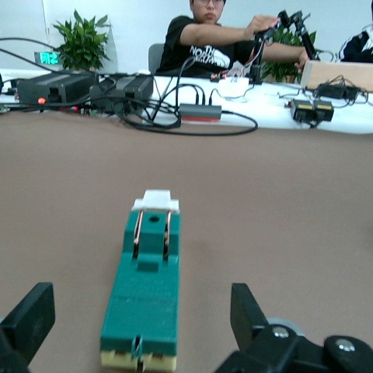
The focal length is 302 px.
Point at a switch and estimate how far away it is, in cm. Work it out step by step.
Position in the image: (145, 291)
Opposite edges: (114, 280), (178, 281)
Apparent span = √((178 − 114)² + (281 − 280)²) = 64 px
Real span ≈ 4.2 cm
Depth = focal length × real span / apparent span = 302 × 4.2 / 64 = 19.8 cm
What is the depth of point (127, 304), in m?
0.182
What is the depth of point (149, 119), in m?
0.591
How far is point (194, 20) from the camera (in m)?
1.561
